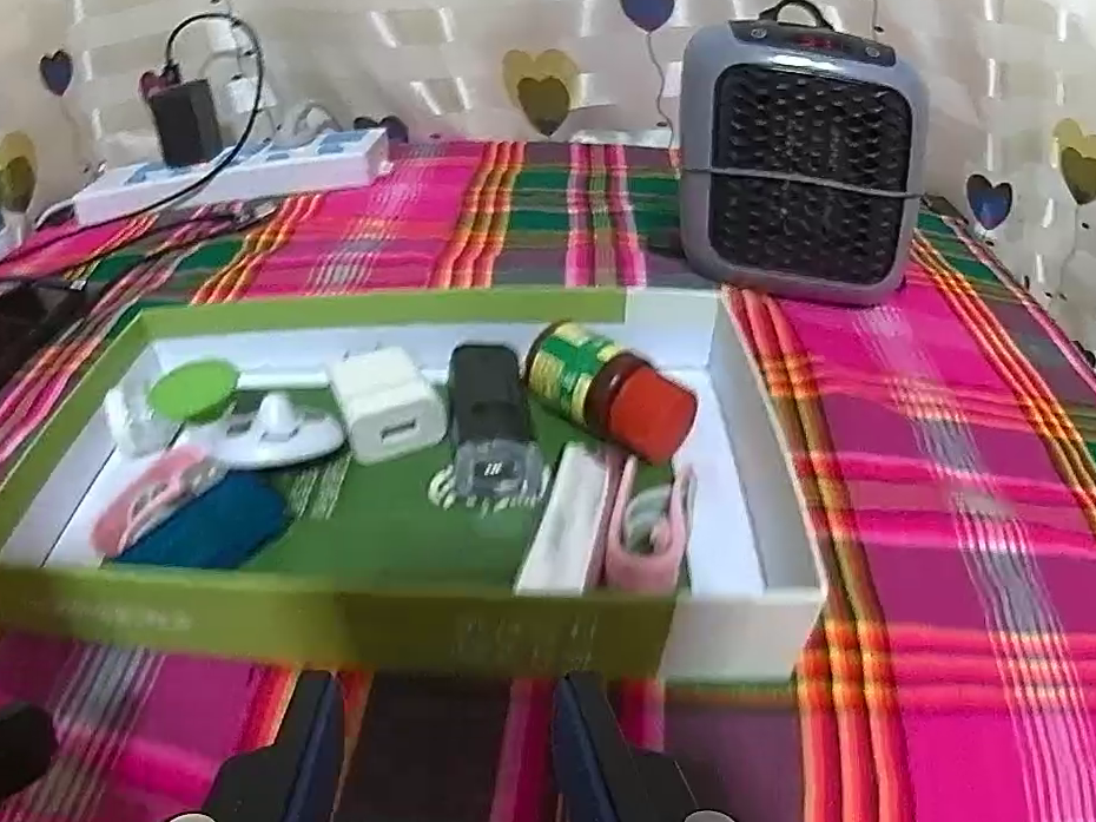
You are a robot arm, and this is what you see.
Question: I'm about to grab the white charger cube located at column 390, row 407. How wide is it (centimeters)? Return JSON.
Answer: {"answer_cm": 3.2}

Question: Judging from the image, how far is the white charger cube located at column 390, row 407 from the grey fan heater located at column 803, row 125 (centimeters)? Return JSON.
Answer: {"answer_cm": 21.6}

